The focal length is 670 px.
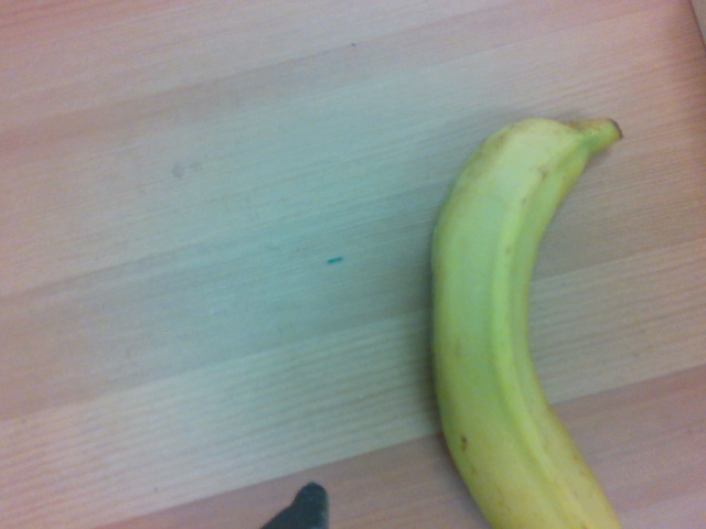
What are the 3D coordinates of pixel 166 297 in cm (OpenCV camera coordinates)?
(-6.8, 1.4, 24.1)

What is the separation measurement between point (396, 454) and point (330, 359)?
4.1 cm

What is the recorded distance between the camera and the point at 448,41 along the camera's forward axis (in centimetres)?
25.2

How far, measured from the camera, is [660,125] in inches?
9.91

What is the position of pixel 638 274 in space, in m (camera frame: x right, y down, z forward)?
(0.104, 0.006, 0.246)

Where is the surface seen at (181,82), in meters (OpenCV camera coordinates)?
(-0.064, -0.065, 0.248)

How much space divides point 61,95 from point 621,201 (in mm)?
209

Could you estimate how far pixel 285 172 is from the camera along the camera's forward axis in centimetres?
24.6

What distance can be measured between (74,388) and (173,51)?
127 millimetres

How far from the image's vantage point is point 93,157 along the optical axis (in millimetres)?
245

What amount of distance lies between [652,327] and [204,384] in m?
0.162

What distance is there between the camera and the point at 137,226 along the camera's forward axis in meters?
0.243

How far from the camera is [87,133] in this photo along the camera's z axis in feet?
0.807

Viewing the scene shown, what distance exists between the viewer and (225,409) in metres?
0.238

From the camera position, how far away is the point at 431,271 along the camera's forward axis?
0.244 m

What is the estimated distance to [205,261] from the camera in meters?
0.243

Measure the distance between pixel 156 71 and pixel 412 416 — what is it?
0.157 m

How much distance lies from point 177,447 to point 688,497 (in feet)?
0.596
